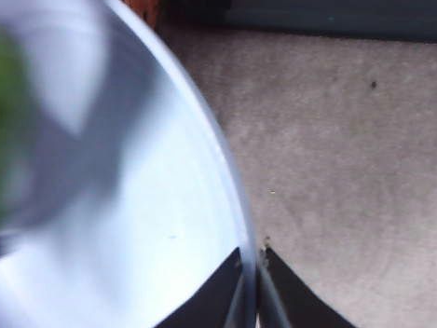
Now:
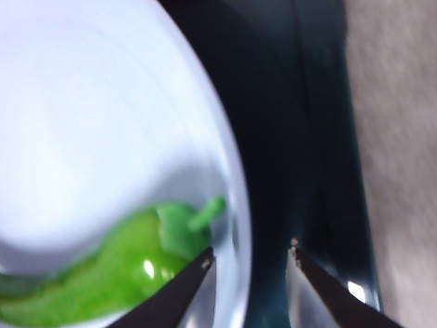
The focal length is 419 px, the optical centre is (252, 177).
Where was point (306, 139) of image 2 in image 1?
out of view
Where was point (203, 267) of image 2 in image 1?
on the gripper
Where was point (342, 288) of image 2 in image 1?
on the gripper
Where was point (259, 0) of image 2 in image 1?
out of view
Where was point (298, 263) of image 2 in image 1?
on the gripper
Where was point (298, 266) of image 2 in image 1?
on the gripper
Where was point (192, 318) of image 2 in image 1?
on the gripper
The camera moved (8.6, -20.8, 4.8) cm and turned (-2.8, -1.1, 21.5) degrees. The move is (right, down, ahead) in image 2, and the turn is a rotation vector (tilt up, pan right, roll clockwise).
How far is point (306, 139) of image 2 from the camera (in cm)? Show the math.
In image 1: out of view, so can't triangulate
Estimated depth ≈ 13.5 cm
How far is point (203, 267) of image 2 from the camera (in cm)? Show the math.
In image 1: it moves with the camera, so can't triangulate
Estimated depth ≈ 11.2 cm
